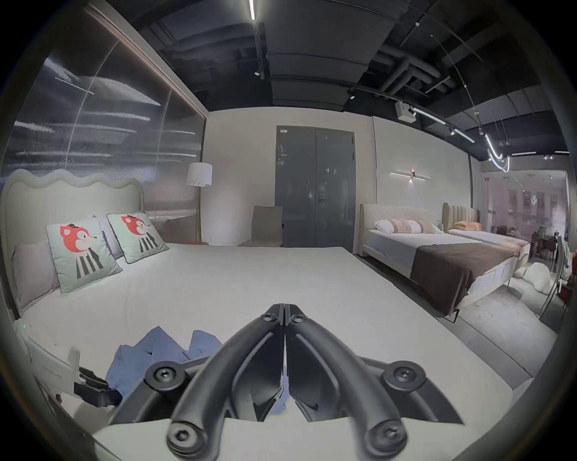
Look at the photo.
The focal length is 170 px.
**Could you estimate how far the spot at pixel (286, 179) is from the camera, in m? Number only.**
2.83

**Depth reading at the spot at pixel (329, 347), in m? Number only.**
0.06

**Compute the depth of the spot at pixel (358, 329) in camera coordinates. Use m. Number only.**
0.40

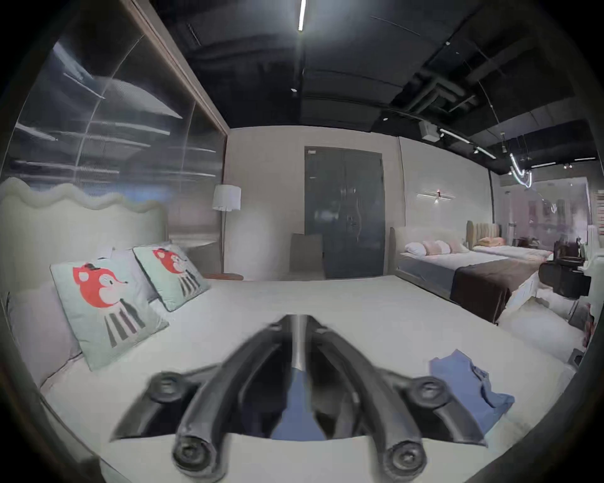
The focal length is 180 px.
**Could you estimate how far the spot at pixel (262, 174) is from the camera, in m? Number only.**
2.76

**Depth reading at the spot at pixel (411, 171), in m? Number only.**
2.92

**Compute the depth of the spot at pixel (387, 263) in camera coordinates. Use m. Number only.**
3.04

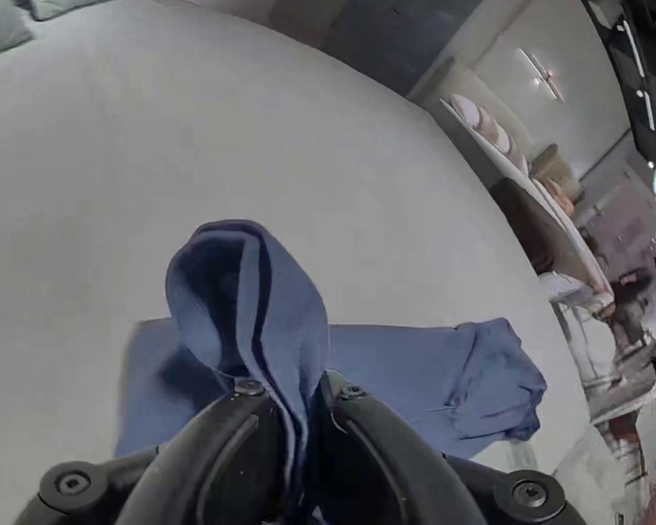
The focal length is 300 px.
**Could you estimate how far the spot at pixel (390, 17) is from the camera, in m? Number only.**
2.04

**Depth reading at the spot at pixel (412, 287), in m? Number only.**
0.38

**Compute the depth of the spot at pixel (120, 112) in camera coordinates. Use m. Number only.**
0.28

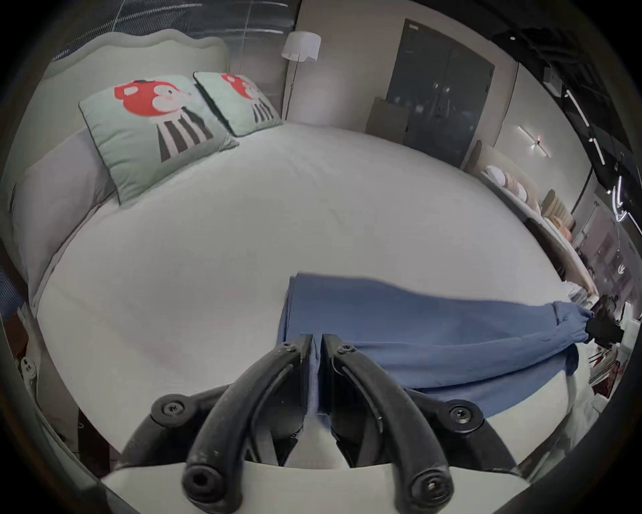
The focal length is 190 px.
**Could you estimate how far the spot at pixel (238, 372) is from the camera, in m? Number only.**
0.13

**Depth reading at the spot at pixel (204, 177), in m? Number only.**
0.34

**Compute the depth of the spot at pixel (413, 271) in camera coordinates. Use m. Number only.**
0.24

